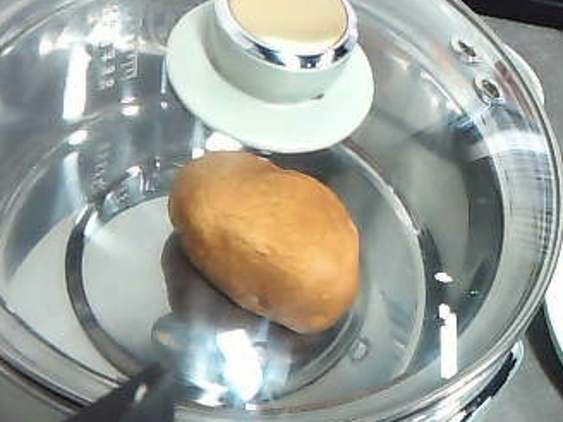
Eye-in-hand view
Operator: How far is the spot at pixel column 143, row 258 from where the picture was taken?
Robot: The camera is separated from the spot at pixel column 143, row 258 by 37.2 cm.
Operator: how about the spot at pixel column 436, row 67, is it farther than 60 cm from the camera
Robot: no
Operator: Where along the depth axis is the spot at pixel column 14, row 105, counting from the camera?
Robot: The spot at pixel column 14, row 105 has a depth from the camera of 32.4 cm.
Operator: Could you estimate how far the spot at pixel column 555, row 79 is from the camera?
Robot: The camera sees the spot at pixel column 555, row 79 at a depth of 57.8 cm.
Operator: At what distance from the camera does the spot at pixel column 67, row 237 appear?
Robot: The estimated depth of the spot at pixel column 67, row 237 from the camera is 36.3 cm.
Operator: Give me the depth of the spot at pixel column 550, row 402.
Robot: From where the picture was taken, the spot at pixel column 550, row 402 is about 41.4 cm away.
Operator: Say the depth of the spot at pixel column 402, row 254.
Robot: Looking through the camera, the spot at pixel column 402, row 254 is about 39.4 cm away.
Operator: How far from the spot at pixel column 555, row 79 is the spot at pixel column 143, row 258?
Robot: The spot at pixel column 143, row 258 and the spot at pixel column 555, row 79 sit about 36.3 cm from each other.
